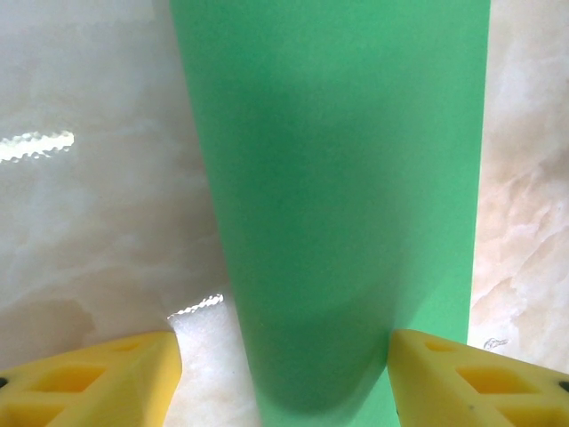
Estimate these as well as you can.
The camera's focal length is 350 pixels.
Input: In the wrist camera image, what side-to-side and up-down translation aligns the tool tip with the green paper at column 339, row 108?
A) right by 13 millimetres, then down by 59 millimetres
B) right by 13 millimetres, then up by 59 millimetres
Output: B) right by 13 millimetres, then up by 59 millimetres
Input: From the fingertips, how far forward (along the gripper axis) is the green paper, in mm? Roughly is fine.
Output: 13 millimetres.
